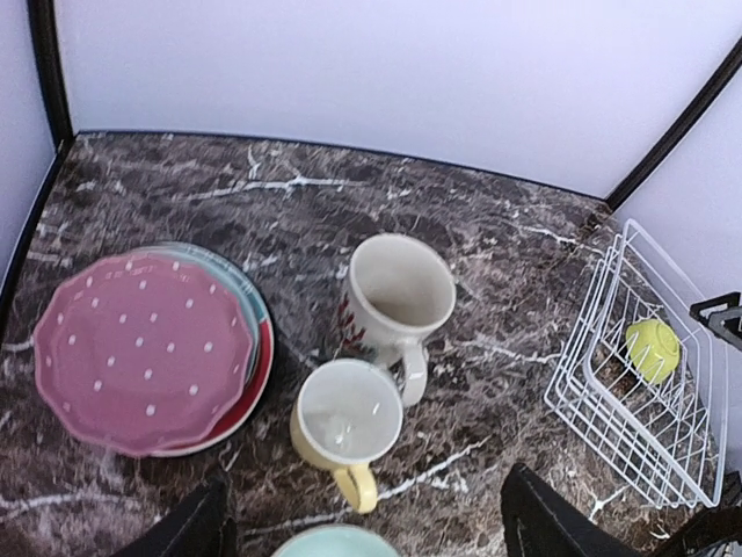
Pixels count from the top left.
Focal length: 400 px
**Question:** On screen, must the pale mint bowl located at (326,540) move down or up to reach the yellow mug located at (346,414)?
**Answer:** up

**Question:** Say right or left: where is the yellow mug relative to the gripper jaws in the photo?
**Answer:** left

**Question:** Would advancing the gripper 0.1 meters along its pointing direction carry the fingertips beyond the point level with the yellow mug? True or false?
**Answer:** False

